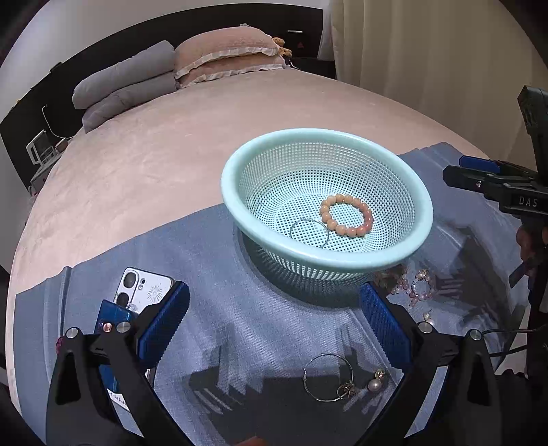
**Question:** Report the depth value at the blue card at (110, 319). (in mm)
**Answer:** 144 mm

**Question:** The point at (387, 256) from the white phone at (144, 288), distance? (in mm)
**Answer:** 230 mm

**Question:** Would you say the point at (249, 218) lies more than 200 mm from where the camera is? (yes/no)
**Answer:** No

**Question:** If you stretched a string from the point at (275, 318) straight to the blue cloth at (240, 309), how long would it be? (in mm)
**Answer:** 35 mm

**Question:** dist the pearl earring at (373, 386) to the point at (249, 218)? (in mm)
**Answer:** 179 mm

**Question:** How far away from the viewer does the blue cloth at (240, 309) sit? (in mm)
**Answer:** 186 mm

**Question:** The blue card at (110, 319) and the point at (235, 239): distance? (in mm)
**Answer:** 166 mm

